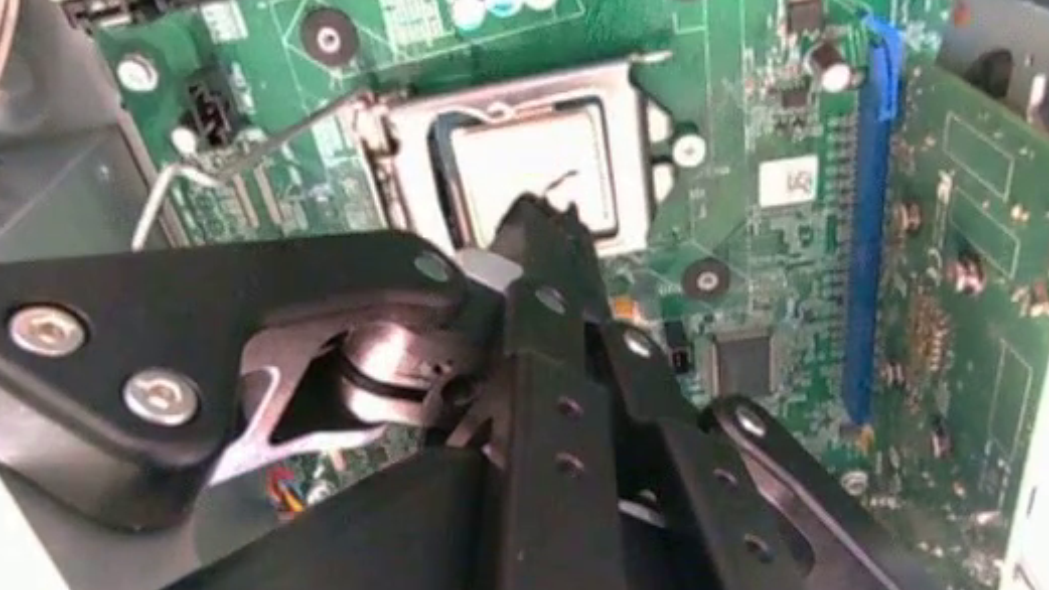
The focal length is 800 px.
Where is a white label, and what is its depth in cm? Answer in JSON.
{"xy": [790, 180], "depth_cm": 18.3}
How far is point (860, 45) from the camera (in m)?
0.165
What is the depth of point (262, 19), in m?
0.167
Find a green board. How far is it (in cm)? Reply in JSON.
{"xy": [735, 55], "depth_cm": 16.7}
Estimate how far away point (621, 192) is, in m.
0.180
